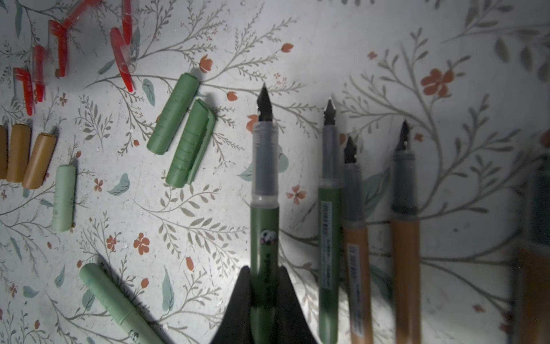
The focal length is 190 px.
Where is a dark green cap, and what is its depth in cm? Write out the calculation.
Position in the image: (199, 125)
Edges: (177, 187), (207, 106)
Span in pixels = sqrt((207 - 177)^2 + (187 - 106)^2) = 86 px
Actual span: about 5.5 cm
Distance = focal length * actual span / span in pixels = 190 * 5.5 / 86 = 12.2 cm
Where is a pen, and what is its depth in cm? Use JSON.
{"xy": [356, 233], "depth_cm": 9.6}
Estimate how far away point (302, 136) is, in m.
0.115
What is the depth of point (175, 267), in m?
0.145
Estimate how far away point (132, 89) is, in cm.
15.9
